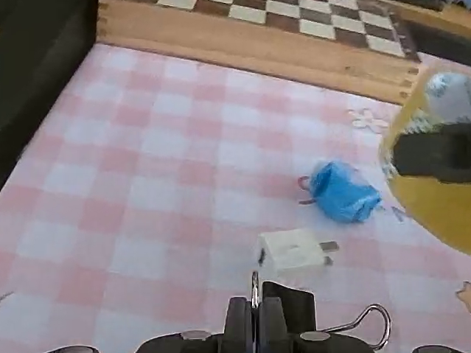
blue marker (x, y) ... blue marker not visible
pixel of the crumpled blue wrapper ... (x=343, y=194)
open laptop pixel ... not in frame
